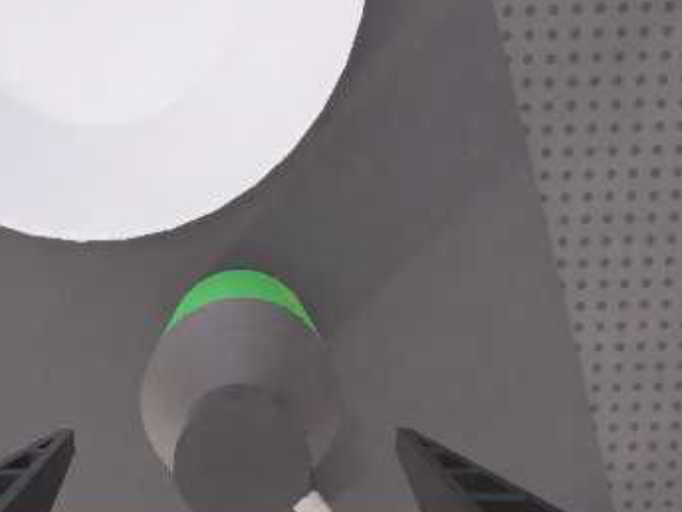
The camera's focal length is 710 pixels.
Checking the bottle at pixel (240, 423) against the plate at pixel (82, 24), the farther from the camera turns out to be the plate.
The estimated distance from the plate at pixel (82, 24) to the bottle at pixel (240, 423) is 7.7 inches.
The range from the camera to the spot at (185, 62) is 11.1 inches.
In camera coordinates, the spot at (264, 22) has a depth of 11.1 inches.
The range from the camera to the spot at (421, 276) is 12.1 inches.
